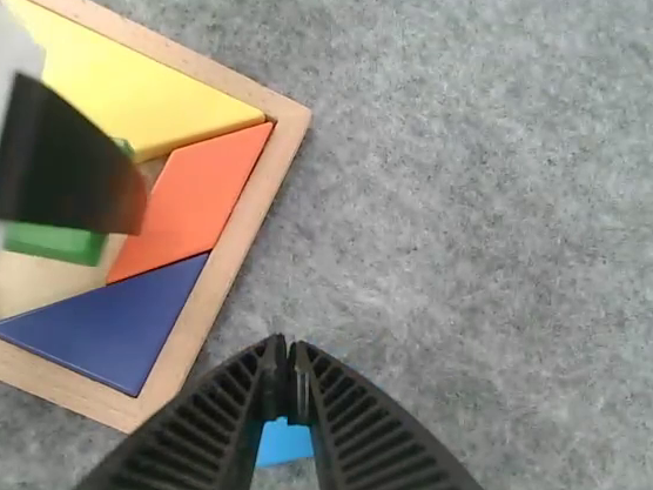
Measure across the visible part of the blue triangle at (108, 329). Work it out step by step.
Actual size ≈ 3.5 cm
Opposite edges: (95, 289), (130, 395)
Size in pixels = sqrt((130 - 95)^2 + (395 - 289)^2) = 112 px
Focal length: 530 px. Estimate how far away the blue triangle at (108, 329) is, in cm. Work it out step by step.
Distance from the camera = focal length * actual size / size in pixels = 530 * 3.5 / 112 = 16.6 cm
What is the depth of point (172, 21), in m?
0.20
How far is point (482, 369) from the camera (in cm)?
19.1
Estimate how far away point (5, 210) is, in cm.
8.8
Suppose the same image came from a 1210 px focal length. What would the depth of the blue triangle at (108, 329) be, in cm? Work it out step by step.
Distance from the camera = focal length * actual size / size in pixels = 1210 * 3.5 / 112 = 37.8 cm
